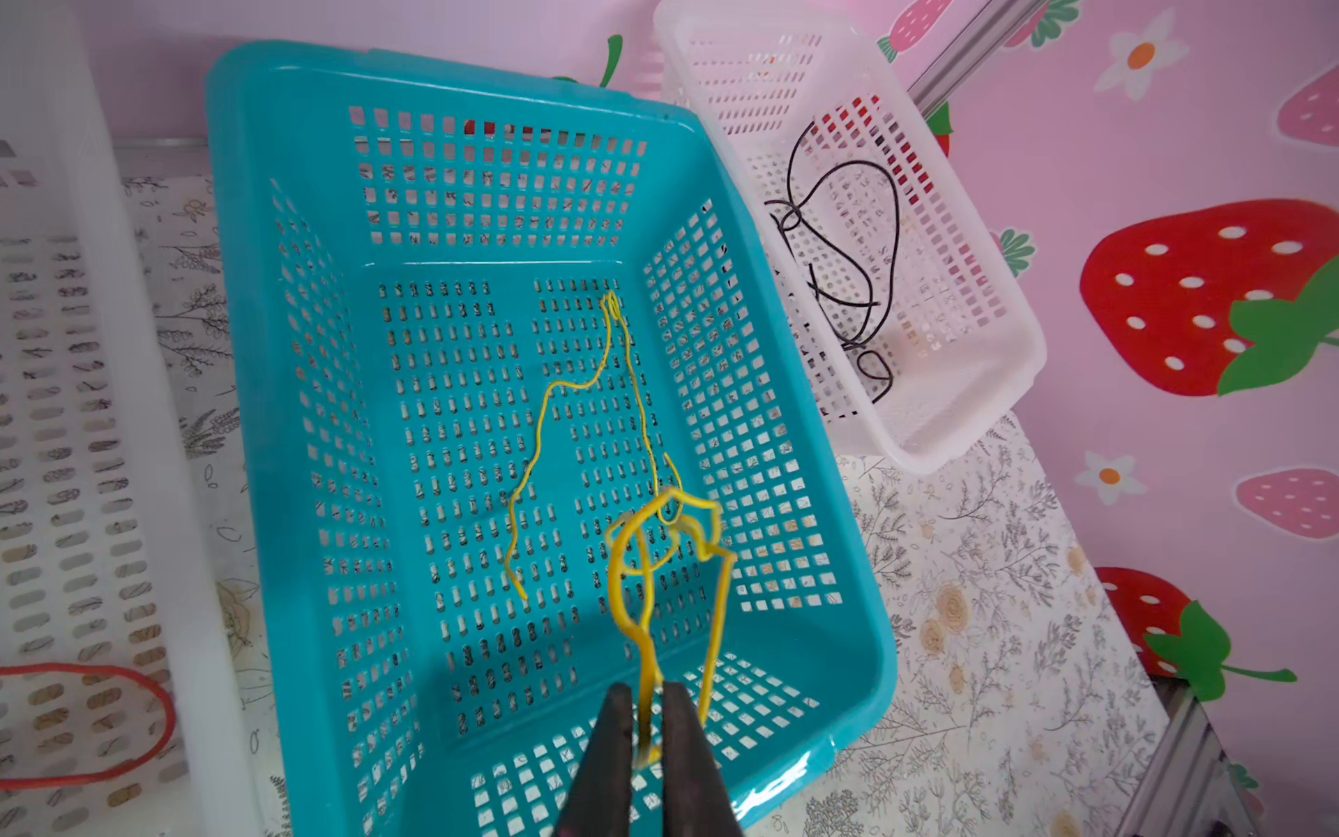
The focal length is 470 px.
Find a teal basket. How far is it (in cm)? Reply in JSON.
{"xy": [443, 201], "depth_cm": 27.8}
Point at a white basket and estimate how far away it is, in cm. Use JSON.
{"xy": [769, 68], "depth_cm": 41.4}
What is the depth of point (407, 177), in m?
0.26
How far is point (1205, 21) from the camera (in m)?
0.41
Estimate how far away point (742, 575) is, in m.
0.32
